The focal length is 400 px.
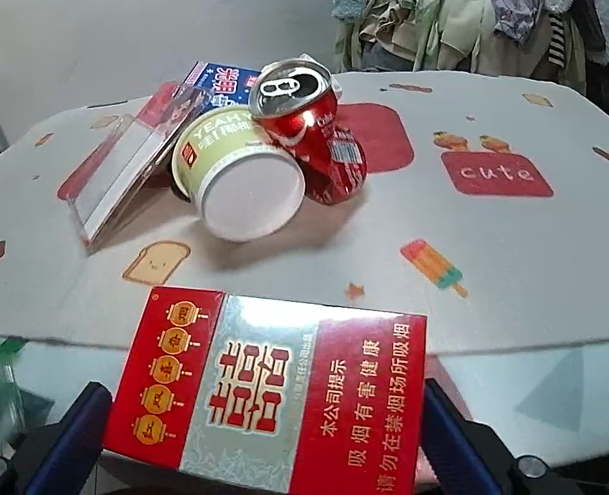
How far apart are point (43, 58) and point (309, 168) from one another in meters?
1.27

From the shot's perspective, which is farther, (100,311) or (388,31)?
(388,31)

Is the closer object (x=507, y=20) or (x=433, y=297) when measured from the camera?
(x=433, y=297)

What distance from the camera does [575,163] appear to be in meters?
0.33

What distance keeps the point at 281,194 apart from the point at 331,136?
0.05 m

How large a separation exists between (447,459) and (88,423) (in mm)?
94

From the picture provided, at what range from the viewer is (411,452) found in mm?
88

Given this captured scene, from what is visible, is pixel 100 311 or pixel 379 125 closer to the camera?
pixel 100 311

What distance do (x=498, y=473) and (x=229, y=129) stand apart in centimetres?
23.0

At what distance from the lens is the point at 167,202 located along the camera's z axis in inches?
13.06

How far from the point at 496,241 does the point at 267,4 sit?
3.768ft

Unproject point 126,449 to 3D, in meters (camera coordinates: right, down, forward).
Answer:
(-0.048, 0.055, 0.090)

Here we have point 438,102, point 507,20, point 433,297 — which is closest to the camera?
point 433,297

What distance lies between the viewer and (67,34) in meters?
0.97

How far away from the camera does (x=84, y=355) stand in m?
0.21

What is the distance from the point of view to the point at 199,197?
0.779ft

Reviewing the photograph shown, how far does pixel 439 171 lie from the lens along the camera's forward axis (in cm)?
32.6

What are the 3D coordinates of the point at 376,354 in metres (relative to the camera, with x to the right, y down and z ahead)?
(0.020, 0.029, 0.105)

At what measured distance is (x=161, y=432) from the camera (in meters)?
0.09

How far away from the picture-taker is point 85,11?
3.100 feet

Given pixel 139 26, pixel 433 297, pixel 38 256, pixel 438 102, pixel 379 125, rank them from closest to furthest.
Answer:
pixel 433 297 < pixel 38 256 < pixel 379 125 < pixel 438 102 < pixel 139 26

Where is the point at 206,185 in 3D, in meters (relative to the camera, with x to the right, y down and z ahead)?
(-0.058, -0.038, 0.230)

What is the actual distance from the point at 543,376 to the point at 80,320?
0.28 metres
